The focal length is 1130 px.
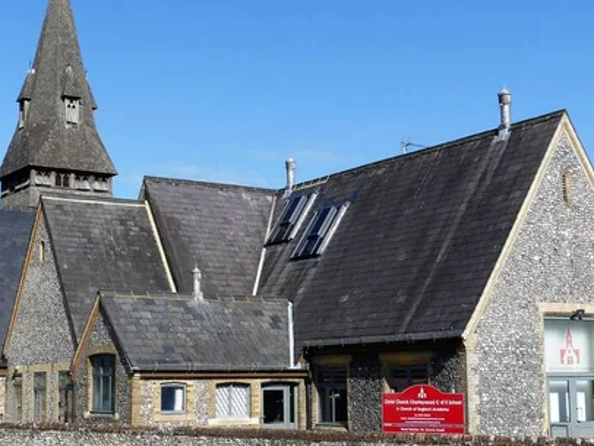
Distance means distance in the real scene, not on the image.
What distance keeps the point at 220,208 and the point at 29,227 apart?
536 inches

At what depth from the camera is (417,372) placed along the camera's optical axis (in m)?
27.9

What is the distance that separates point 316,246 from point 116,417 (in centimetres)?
877

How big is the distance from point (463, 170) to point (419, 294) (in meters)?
4.50

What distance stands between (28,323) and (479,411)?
666 inches

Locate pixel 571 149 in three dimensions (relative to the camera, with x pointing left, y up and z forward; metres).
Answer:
(-7.10, 1.89, 29.54)

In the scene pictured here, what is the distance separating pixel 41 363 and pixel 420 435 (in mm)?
17320

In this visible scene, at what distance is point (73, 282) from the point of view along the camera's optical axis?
34.3m

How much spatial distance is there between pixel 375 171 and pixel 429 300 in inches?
316

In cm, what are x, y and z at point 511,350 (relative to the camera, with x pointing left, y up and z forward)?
(-515, -306, 2731)

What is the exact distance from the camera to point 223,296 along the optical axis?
109ft

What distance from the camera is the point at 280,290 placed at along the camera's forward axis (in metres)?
34.9

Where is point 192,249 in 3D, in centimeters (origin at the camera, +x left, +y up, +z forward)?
(341, -86, 3666)

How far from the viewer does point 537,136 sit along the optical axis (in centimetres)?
2963

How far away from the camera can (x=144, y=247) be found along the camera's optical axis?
1443 inches

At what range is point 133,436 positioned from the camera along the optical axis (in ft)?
82.7

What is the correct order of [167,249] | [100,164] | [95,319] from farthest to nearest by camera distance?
[100,164]
[167,249]
[95,319]

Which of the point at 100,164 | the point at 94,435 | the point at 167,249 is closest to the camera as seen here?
the point at 94,435

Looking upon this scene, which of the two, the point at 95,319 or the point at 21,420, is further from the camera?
the point at 21,420

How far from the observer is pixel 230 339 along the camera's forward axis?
3115 cm

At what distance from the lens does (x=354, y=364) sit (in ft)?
97.3

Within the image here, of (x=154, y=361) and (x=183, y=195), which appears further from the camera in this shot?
(x=183, y=195)
